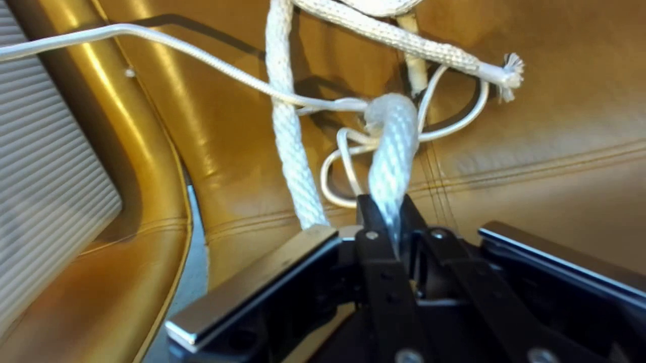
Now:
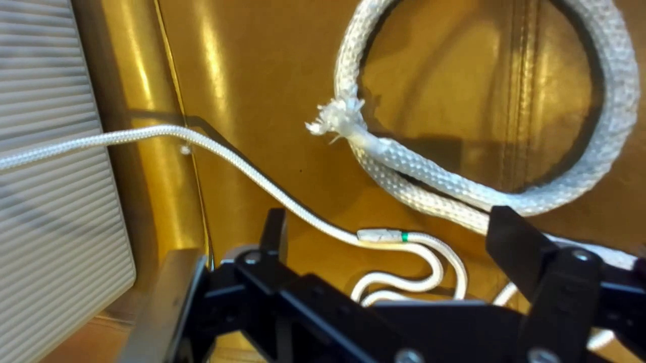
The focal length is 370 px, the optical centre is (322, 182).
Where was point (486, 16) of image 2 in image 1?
out of view
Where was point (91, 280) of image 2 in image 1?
[82, 204]
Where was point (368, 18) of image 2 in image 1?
out of view
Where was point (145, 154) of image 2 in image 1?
[94, 84]
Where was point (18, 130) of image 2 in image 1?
out of view
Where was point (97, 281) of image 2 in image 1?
[88, 206]
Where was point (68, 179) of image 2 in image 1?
[33, 117]
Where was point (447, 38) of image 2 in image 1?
out of view
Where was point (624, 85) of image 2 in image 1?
out of view
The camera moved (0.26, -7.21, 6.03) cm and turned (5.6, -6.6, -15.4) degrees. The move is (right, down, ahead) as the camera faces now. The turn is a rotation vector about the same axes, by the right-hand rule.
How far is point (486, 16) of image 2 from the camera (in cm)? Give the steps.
Same point in image 1: out of view, so can't triangulate
Depth by eye ≈ 19.8 cm
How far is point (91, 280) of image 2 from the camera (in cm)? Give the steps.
Same point in image 1: (82, 204)
Lens distortion: small
Corrected for the turn = (82, 204) rotated by (-5.6, 6.6, 15.4) degrees = (136, 182)
Shift in y = 182 − 280 = -98 px
Pixels from centre = 182 − 182 = 0 px
Depth = (focal length × move down − pixels from centre × move ahead) ÷ shift = (370 × (-7.21) − 0 × 6.03) ÷ (-98) = (-2667.7 − 0) ÷ (-98) = -2667.7 ÷ (-98) = 27.2 cm
